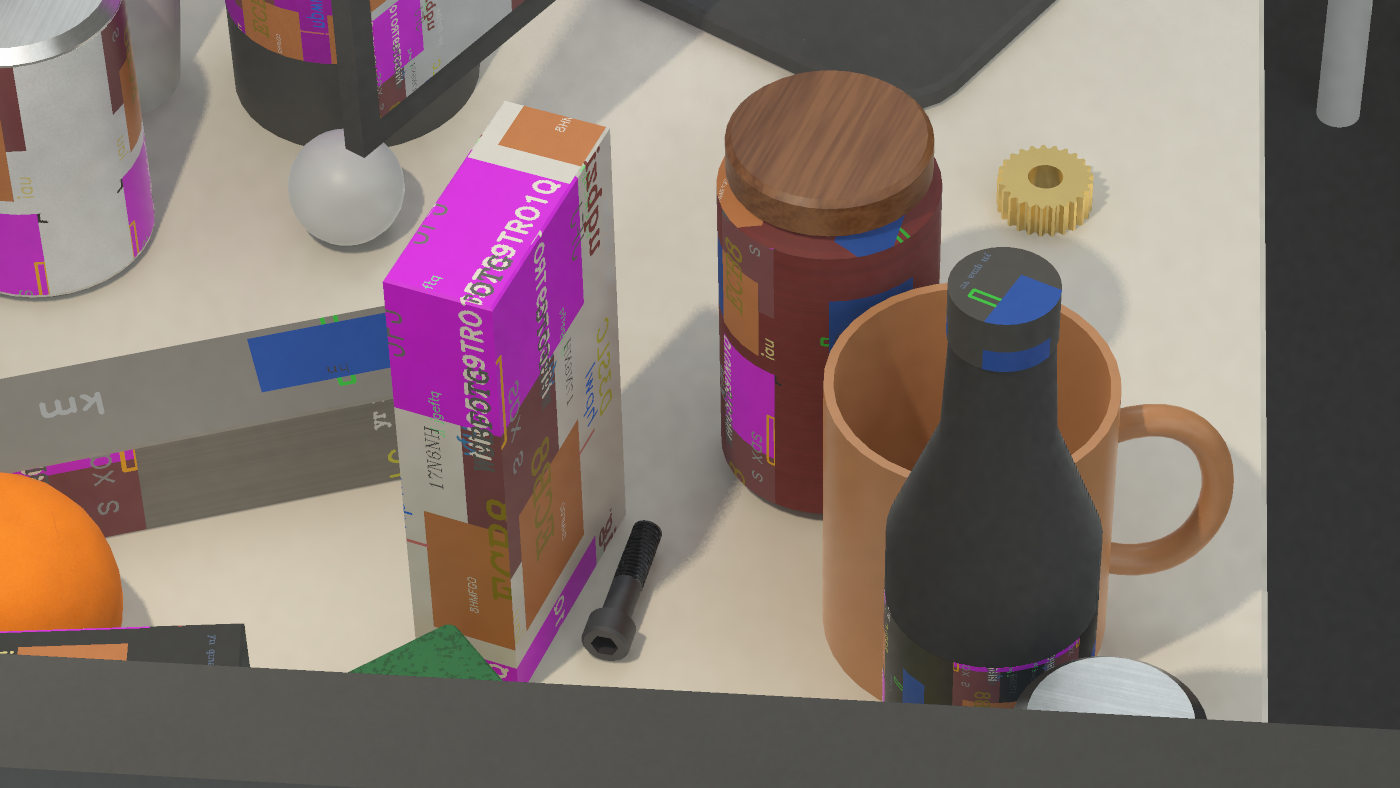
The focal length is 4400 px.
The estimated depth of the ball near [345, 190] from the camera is 148 centimetres.
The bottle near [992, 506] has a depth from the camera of 118 centimetres.
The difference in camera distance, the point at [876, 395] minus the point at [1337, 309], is -137 centimetres.
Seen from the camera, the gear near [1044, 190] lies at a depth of 150 centimetres.
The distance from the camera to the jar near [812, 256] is 133 centimetres.
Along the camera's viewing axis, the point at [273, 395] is 140 centimetres out.
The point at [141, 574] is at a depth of 140 centimetres.
